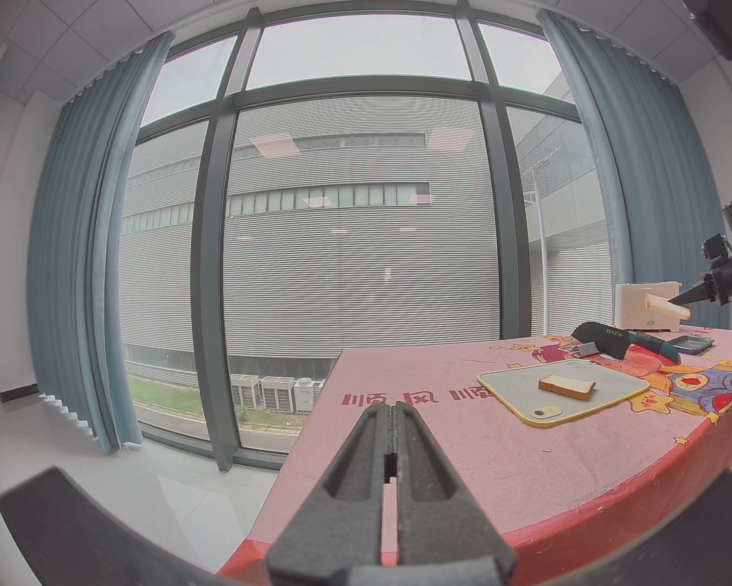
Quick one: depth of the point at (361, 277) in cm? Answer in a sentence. The point at (361, 277) appears at a camera distance of 114.5 centimetres.
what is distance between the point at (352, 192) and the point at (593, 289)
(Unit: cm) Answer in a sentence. The distance of the point at (352, 192) from the point at (593, 289) is about 142.4 centimetres.
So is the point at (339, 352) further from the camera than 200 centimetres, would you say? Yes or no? no
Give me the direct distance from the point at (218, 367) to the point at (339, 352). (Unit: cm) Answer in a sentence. Measured point to point, the point at (218, 367) and the point at (339, 352) are 62.4 centimetres apart.
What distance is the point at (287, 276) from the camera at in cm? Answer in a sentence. Along the camera's viewing axis, the point at (287, 276) is 116.5 centimetres out.
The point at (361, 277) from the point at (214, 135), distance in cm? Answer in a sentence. The distance from the point at (361, 277) to the point at (214, 135) is 106.3 centimetres.
